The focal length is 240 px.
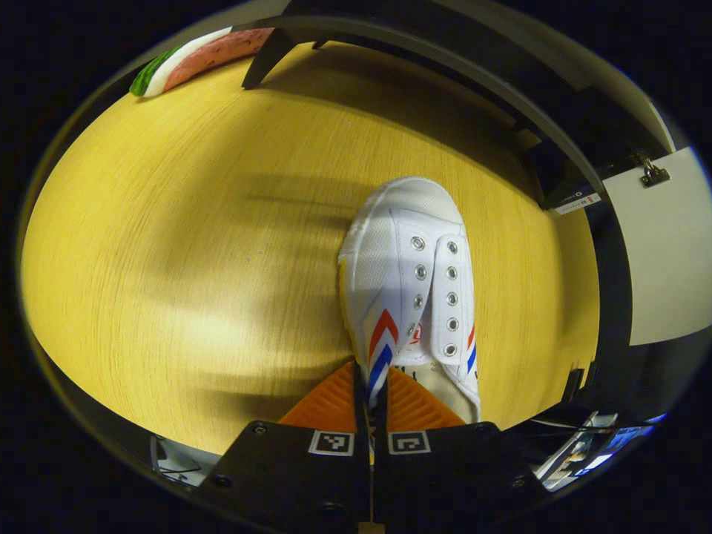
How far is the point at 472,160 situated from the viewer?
0.796 ft

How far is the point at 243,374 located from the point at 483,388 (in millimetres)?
209

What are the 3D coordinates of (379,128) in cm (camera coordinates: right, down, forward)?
(2.1, -15.9, 20.1)

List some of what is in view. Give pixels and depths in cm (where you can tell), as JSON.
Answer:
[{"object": "white shoe", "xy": [414, 282]}, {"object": "yellow wood floor", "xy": [177, 252], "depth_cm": 12.4}, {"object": "dark cabinet leg", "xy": [264, 58]}]

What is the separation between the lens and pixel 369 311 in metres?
0.121

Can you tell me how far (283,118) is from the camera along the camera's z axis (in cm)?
16.8

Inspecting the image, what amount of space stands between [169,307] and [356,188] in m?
0.167

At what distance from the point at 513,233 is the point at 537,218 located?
0.097m

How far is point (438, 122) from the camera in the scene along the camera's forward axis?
24.1 centimetres

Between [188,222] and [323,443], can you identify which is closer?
[323,443]

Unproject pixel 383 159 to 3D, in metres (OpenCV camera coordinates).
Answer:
(0.023, -0.109, 0.191)

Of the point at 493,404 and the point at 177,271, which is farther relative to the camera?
the point at 493,404

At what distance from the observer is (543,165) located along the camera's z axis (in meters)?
0.308

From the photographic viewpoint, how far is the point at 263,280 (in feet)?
0.460

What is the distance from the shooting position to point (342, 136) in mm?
184

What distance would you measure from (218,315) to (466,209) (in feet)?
0.777

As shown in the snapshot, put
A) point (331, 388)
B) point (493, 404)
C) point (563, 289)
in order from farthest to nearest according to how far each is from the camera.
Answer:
point (563, 289)
point (493, 404)
point (331, 388)

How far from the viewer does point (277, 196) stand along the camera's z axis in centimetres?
15.4
